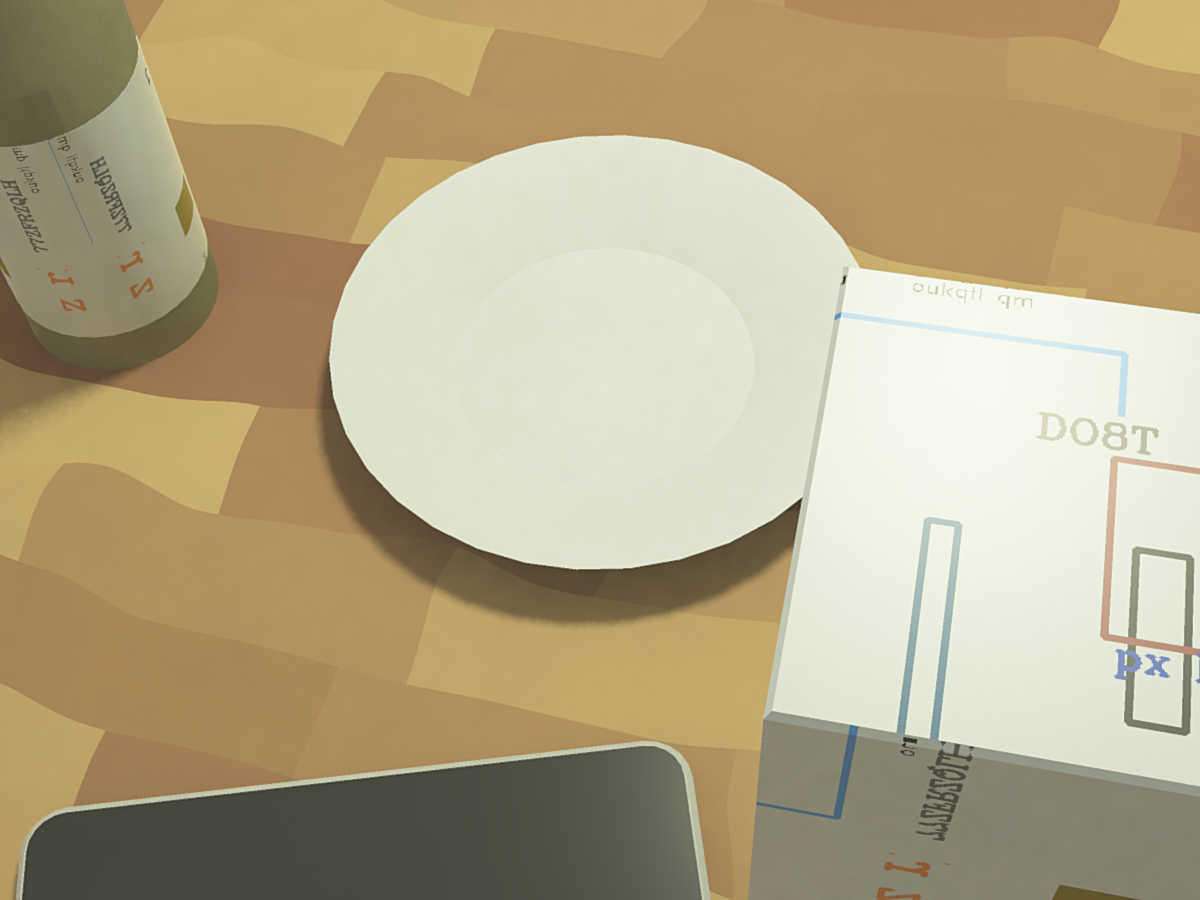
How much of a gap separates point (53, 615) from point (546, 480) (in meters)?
0.132

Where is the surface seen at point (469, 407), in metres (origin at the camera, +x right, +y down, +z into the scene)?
(-0.036, -0.012, 0.465)

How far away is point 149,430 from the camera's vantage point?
470 millimetres

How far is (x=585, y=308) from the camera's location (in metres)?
0.483

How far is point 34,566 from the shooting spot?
1.466 feet

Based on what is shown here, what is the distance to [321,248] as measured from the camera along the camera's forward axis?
0.506 m

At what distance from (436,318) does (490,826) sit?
15.3 cm

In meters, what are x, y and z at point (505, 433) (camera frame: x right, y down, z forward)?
(-0.026, -0.004, 0.460)

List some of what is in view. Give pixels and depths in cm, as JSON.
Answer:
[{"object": "plate", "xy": [592, 351], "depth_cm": 47.4}]

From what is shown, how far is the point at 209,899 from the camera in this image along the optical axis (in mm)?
385

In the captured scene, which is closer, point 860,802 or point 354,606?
point 860,802

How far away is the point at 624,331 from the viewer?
478 millimetres

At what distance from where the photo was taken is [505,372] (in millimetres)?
471

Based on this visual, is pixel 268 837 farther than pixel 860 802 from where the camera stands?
Yes

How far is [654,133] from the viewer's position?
0.527m

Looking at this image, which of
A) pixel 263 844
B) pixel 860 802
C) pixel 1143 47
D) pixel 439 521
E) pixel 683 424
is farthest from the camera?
pixel 1143 47

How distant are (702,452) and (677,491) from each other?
1.8 cm
